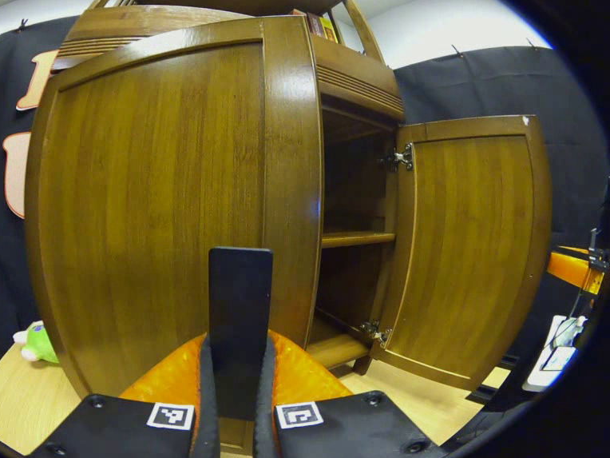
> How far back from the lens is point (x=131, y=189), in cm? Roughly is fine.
approx. 15 centimetres
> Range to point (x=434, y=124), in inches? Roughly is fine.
approx. 14 inches
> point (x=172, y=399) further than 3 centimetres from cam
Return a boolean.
true
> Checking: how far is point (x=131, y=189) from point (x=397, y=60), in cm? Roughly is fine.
approx. 189 centimetres
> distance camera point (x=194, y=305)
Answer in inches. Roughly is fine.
approx. 6 inches
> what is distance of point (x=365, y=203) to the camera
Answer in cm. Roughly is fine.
approx. 53 centimetres
